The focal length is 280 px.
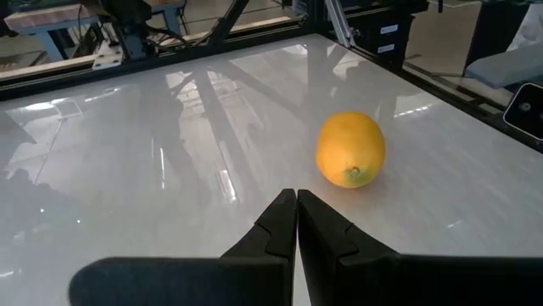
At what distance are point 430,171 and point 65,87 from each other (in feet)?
1.834

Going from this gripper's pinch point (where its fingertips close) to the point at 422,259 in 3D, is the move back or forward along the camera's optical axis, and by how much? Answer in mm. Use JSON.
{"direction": "back", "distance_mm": 74}

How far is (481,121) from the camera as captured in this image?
29.1 centimetres

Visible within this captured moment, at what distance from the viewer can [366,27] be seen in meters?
0.586

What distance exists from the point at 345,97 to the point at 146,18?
36.5 cm

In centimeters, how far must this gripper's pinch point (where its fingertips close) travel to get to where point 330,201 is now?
12.5

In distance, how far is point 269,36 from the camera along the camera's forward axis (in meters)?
0.540

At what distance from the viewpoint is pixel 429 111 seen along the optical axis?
12.37 inches

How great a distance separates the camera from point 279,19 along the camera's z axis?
1.980ft

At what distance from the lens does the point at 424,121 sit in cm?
29.9

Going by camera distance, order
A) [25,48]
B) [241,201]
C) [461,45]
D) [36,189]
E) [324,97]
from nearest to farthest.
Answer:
[241,201] → [36,189] → [324,97] → [461,45] → [25,48]

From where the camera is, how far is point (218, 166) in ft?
0.898

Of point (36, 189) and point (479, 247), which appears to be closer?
point (479, 247)

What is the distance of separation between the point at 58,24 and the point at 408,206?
1.619 metres

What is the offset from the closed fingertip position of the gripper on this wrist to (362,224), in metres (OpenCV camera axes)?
(0.057, 0.033, 0.097)

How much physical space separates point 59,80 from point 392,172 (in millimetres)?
537

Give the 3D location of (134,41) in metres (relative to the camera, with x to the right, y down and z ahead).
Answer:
(-0.242, -0.199, 0.475)

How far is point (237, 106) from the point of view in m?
0.363

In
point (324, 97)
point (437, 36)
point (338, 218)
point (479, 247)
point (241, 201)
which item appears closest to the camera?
point (338, 218)

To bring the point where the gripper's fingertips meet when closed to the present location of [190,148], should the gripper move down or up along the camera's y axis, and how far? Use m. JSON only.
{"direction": "up", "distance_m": 0.027}

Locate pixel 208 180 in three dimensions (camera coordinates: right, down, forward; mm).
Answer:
(-61, 24, 260)

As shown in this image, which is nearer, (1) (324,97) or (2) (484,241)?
(2) (484,241)

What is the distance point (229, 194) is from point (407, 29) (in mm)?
601

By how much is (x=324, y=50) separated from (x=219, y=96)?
0.221 m

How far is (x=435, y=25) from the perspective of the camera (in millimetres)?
2577

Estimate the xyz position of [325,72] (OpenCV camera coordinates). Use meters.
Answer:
(0.079, -0.125, 0.418)

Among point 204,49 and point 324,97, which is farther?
point 204,49
